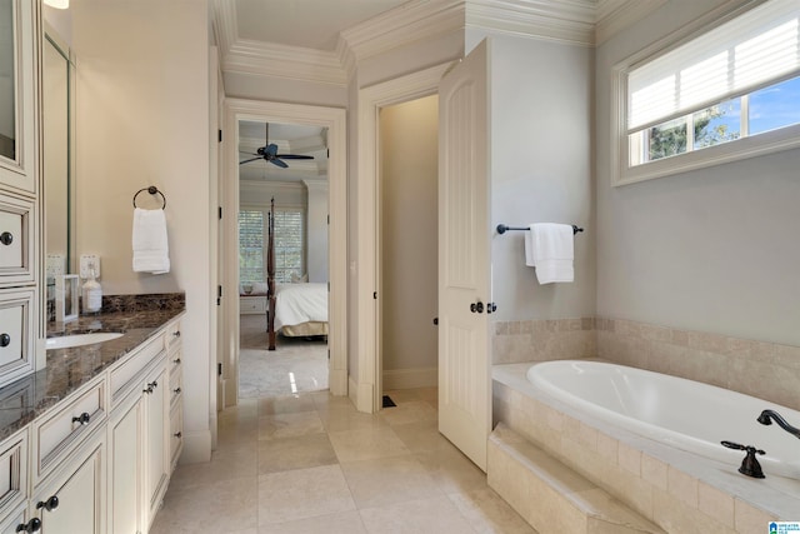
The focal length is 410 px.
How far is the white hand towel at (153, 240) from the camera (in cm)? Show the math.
Edges: (150, 209), (151, 273)
Physical span ≈ 34.5 cm
Span in pixels = √((151 - 150)² + (273 - 209)²) = 64 px
Distance = focal length × physical span / span in pixels = 410 × 34.5 / 64 = 221.0 cm
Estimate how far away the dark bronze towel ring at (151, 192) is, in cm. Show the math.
Edges: (132, 199), (166, 199)
Physical span ≈ 19.7 cm
Span in pixels = 166 - 132 = 34 px
Distance = focal length × physical span / span in pixels = 410 × 19.7 / 34 = 237.6 cm
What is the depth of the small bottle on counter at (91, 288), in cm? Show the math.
Edges: (91, 268), (91, 313)
Physical span ≈ 23.9 cm
Span in pixels = 313 - 268 = 45 px
Distance = focal length × physical span / span in pixels = 410 × 23.9 / 45 = 217.8 cm
